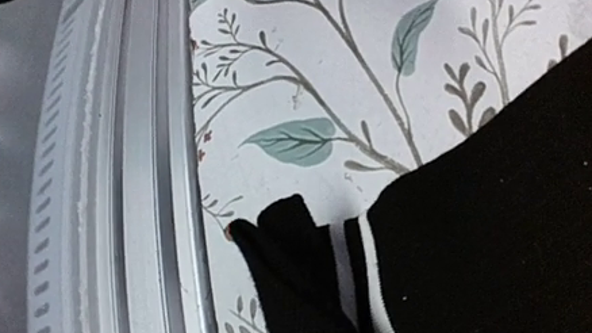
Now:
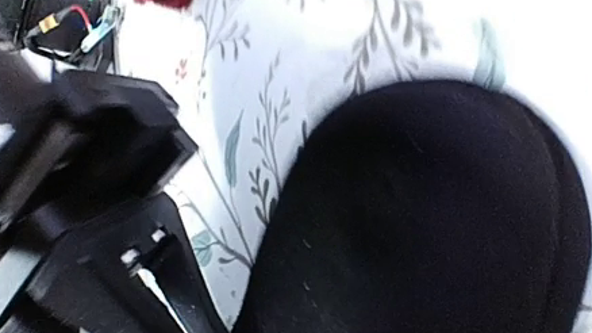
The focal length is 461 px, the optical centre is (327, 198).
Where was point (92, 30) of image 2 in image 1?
out of view
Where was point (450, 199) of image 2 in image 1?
out of view
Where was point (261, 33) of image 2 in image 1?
out of view
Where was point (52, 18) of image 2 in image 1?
out of view
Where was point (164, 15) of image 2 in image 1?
out of view
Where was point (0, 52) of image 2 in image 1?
out of view
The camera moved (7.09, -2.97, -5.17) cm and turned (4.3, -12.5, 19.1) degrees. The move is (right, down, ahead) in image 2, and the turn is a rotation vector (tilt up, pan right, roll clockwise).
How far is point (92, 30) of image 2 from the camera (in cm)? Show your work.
In image 1: out of view, so can't triangulate
Estimated depth ≈ 36.3 cm
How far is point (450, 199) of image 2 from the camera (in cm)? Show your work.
In image 1: out of view, so can't triangulate
Estimated depth ≈ 9.4 cm
